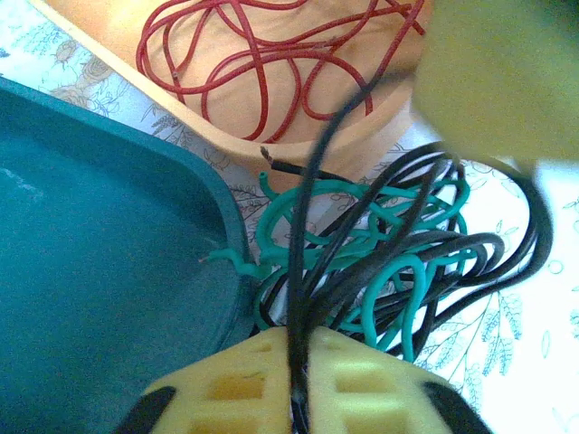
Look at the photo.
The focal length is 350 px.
which one closer to camera, the spot at x=80, y=23 or the spot at x=267, y=401? -> the spot at x=267, y=401
The spot at x=346, y=23 or the spot at x=247, y=213, farther from camera? -> the spot at x=346, y=23
Work out how far the spot at x=261, y=64 is from the camera's viewpoint. -> 21.2 centimeters
What's the z-distance of the spot at x=107, y=194 from the camera? -> 20.1 centimeters
Need to know the nearer one: the spot at x=219, y=70 or the teal bin at x=90, y=271. -> the teal bin at x=90, y=271
How far would I have to move to get from the teal bin at x=90, y=271 to the spot at x=219, y=70 in a straight line? -> 14.0 centimeters
